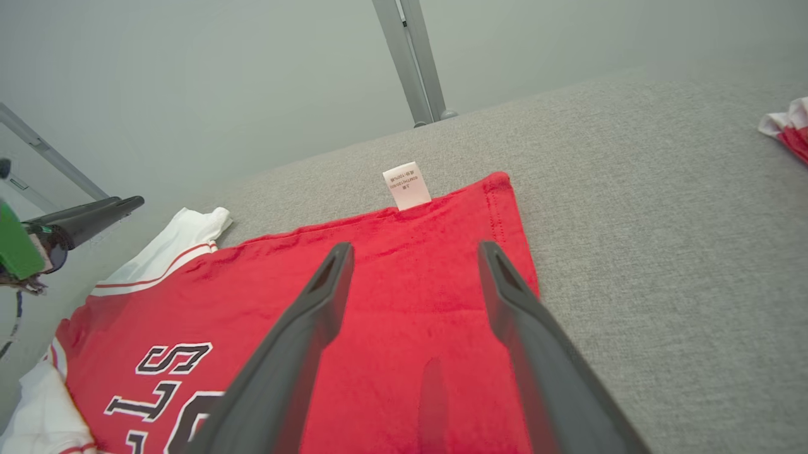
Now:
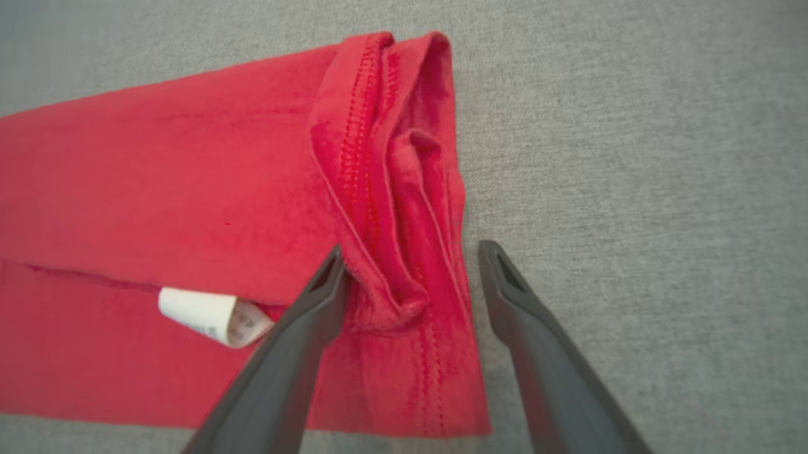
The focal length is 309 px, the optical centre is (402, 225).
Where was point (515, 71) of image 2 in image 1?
[609, 343]
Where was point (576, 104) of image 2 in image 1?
[673, 384]
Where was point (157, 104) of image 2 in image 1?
hidden
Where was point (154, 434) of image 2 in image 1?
out of view
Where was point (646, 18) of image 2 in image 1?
[718, 287]
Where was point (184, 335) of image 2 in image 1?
out of view
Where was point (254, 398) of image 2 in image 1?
on the gripper
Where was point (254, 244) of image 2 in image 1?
out of view
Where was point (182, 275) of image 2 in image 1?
out of view
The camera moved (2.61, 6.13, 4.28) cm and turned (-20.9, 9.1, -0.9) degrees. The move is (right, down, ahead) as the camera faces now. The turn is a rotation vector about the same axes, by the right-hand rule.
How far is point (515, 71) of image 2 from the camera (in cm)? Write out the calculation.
Match in image 1: (609, 343)
Lens distortion: small
Corrected for the turn = (609, 343) rotated by (20.9, -9.1, 0.9) degrees = (533, 223)
Disparity in y = 223 - 71 = 152 px
Pixels from centre = 223 - 225 = -2 px
Depth = (focal length * move down - pixels from centre * move ahead) / disparity = (309 * 6.13 - (-2) * 4.28) / 152 = (1894.17 - (-8.56)) / 152 = 1902.73 / 152 = 12.5 cm
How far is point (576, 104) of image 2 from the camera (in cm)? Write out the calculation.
Match in image 1: (673, 384)
Lens distortion: too large to triangulate
Estimated depth ~ 11.3 cm
